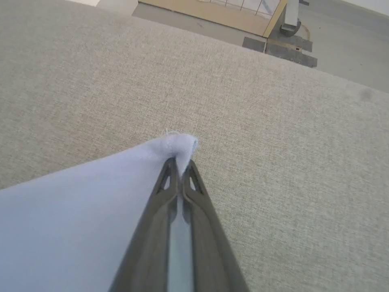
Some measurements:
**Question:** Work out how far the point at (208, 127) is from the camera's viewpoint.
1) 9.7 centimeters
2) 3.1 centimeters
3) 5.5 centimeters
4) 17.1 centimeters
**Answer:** 4

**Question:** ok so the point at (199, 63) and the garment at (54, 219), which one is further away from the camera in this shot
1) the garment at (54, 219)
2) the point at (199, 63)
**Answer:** 2

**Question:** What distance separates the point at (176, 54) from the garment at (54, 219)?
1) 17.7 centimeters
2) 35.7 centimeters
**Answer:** 1

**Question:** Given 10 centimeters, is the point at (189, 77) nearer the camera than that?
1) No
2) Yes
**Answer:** 1

